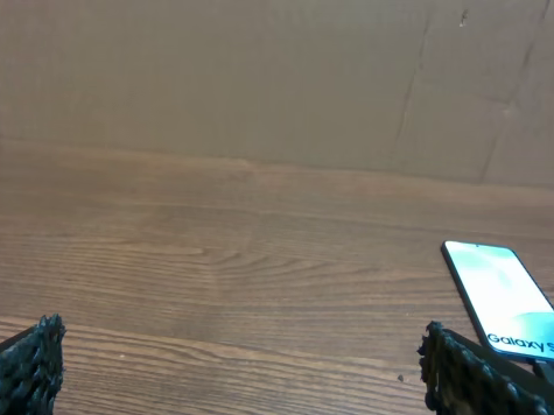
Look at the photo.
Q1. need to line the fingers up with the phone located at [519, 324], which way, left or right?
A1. Right.

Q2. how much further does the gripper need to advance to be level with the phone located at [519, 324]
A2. 0.175 m.

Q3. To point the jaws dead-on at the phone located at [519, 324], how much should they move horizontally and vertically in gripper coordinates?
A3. Right by 0.233 m / down by 0.156 m.

